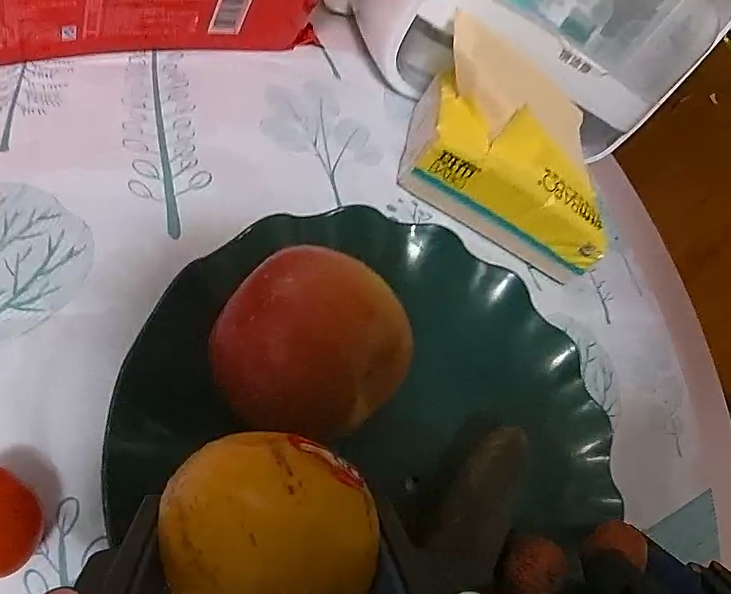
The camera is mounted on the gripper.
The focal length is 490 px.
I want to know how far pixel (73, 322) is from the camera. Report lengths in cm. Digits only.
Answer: 16.8
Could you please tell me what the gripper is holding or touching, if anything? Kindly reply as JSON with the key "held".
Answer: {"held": "round yellow-orange fruit with a red sticker"}
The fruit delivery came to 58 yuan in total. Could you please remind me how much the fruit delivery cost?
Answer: The fruit delivery cost 58 yuan.
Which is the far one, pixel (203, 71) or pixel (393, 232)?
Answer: pixel (203, 71)
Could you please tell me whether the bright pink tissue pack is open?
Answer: It's open, but yellow, not pink.
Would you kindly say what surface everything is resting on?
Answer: A table with a tree-patterned white cloth
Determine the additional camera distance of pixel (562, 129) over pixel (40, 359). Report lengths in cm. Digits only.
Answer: 15.3
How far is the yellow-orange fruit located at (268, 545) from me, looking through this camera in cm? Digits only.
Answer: 7.8
